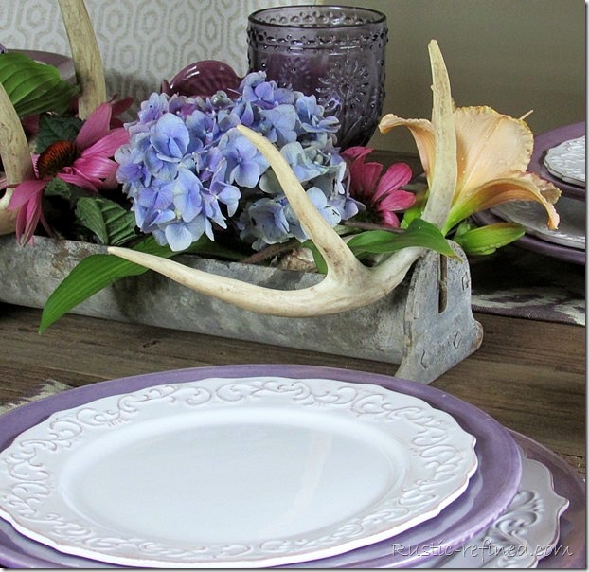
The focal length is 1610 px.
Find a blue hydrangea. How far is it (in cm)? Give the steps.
Position in the image: (227, 167)
Opposite edges: (117, 172), (341, 159)
Span in pixels = √((341 − 117)² + (172 − 159)²) = 224 px
True span ≈ 13.4 cm
Depth = focal length × true span / span in pixels = 1610 × 13.4 / 224 = 96.3 cm
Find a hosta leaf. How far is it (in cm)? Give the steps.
Position in the image: (109, 274)
Opposite edges: (43, 310), (205, 238)
Span in pixels = √((205 − 43)² + (310 − 238)²) = 177 px
True span ≈ 10.7 cm
Depth = focal length × true span / span in pixels = 1610 × 10.7 / 177 = 97.3 cm
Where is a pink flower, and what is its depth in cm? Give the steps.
Position in the image: (70, 169)
Opposite edges: (16, 219), (121, 127)
Span in pixels = √((121 − 16)² + (219 − 127)²) = 140 px
True span ≈ 8.9 cm
Depth = focal length × true span / span in pixels = 1610 × 8.9 / 140 = 102.3 cm
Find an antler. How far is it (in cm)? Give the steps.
Position in the image: (332, 248)
Opposite edges: (222, 299), (455, 154)
Span in pixels = √((455 − 222)² + (299 − 154)²) = 274 px
True span ≈ 15.5 cm
Depth = focal length × true span / span in pixels = 1610 × 15.5 / 274 = 91.1 cm
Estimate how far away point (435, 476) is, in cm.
70.9
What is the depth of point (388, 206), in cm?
100.8
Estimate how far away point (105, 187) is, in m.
1.03
